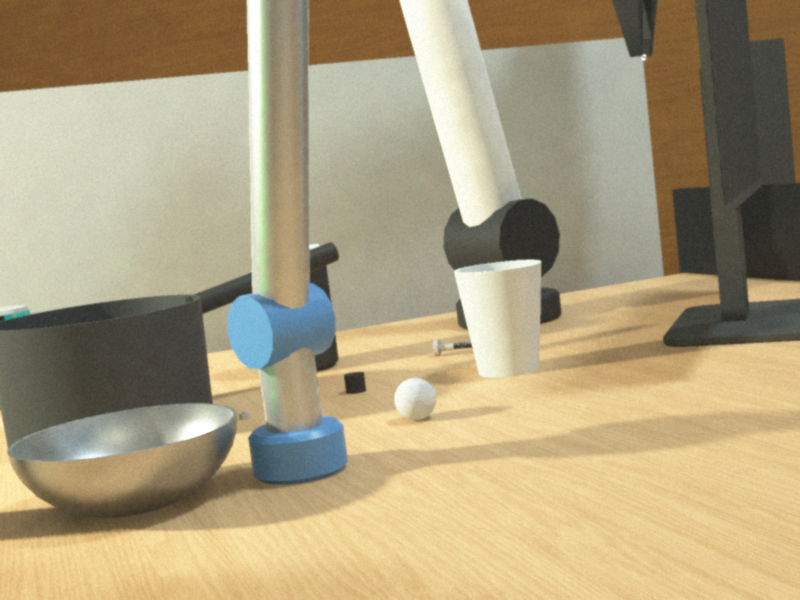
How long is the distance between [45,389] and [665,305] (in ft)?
2.63

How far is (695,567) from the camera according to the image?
56.0 centimetres

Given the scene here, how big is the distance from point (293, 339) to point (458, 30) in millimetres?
684

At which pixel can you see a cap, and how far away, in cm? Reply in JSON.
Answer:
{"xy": [355, 382], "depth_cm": 111.4}

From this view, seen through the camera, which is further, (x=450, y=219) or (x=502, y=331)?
(x=450, y=219)

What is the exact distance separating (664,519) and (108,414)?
17.63 inches

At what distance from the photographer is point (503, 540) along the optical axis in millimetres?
635

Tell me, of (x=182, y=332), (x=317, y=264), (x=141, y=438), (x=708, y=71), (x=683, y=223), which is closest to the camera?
(x=141, y=438)

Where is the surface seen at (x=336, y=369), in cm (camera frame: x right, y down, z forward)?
(-7.2, 7.8, 127.1)

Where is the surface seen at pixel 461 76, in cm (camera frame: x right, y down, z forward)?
(7.5, -27.3, 137.7)

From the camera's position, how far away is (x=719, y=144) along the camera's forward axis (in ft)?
3.20

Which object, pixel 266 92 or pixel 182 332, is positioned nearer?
pixel 266 92

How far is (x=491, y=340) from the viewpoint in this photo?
1101 mm

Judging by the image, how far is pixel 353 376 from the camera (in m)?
1.11

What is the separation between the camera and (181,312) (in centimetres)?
103.2

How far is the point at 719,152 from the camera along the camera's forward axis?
973 millimetres

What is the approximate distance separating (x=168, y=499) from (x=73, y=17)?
4162 millimetres

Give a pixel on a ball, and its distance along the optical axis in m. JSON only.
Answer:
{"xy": [415, 399], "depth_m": 0.947}

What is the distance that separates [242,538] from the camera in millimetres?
697
